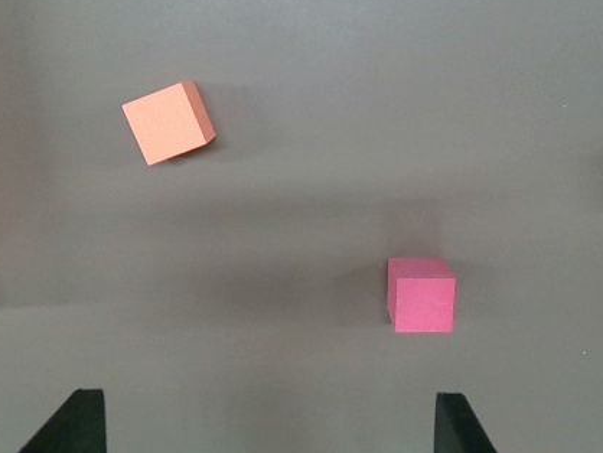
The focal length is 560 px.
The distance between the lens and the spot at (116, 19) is 535 mm.
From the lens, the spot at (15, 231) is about 598 mm away.
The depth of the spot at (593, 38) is 544 mm.
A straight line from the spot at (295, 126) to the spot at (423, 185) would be 148 mm long.
